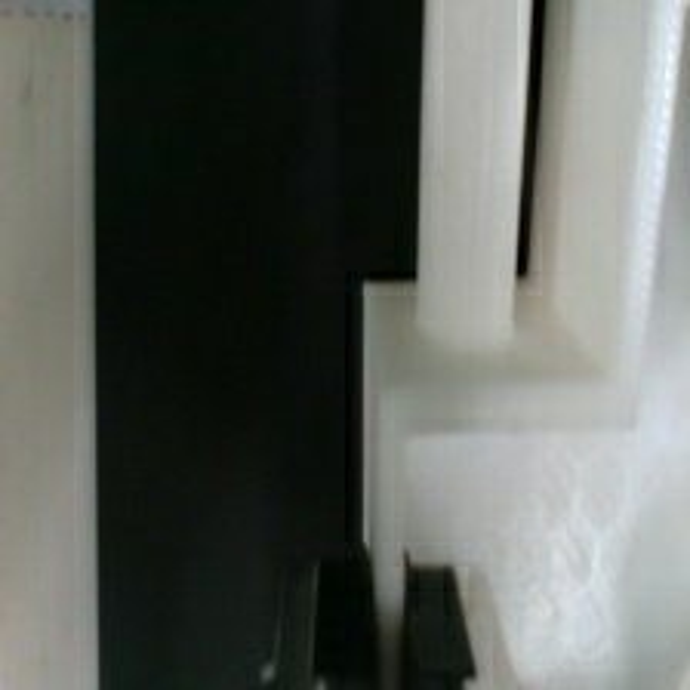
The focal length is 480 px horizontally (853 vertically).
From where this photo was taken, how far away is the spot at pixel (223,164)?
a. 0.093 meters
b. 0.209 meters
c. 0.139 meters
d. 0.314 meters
a.
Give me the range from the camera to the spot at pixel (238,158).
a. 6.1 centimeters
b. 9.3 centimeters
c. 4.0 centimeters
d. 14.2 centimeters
b.
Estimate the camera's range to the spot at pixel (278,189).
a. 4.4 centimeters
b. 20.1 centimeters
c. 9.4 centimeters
c.
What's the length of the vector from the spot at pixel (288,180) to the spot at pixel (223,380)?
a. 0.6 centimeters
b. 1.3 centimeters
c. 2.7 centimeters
c.
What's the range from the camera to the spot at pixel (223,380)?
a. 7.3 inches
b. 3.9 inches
b.
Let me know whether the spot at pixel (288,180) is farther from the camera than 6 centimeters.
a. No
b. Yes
b.
